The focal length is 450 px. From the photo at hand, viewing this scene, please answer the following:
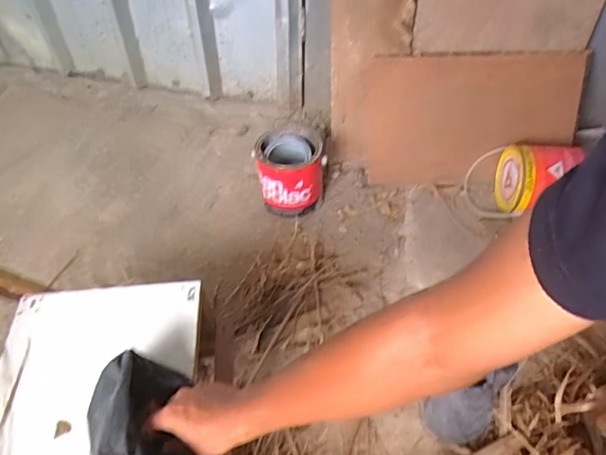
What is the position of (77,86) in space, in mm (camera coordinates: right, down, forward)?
(-698, -435, 1407)

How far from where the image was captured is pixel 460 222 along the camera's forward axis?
1.019 m

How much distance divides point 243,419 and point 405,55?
2.694 ft

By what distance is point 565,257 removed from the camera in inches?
9.26

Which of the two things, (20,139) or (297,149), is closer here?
(297,149)

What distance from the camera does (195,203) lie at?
43.79 inches

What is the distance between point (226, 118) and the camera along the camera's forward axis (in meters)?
1.335

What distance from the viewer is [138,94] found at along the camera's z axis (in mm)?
1367

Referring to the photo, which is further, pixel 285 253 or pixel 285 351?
pixel 285 253

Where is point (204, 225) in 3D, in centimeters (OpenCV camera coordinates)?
(-23.2, -0.5, 106.7)

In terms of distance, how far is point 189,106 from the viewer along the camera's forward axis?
1363 millimetres

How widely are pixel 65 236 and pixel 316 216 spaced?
579 millimetres

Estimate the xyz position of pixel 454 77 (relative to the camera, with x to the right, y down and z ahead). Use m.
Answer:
(0.351, -0.345, 1.043)

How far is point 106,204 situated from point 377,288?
0.677 meters

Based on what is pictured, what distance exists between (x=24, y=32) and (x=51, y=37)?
0.084m

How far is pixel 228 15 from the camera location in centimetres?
120.6

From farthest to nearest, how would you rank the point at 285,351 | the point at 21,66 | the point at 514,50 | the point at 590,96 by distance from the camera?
the point at 21,66 → the point at 590,96 → the point at 514,50 → the point at 285,351

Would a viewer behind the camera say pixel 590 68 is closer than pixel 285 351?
No

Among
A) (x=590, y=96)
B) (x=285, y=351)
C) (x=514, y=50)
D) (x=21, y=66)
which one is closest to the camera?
(x=285, y=351)

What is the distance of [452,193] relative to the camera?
1.064 metres

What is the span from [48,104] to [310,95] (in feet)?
2.591

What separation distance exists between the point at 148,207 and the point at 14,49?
0.806 meters

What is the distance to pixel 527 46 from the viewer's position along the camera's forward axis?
0.973 m
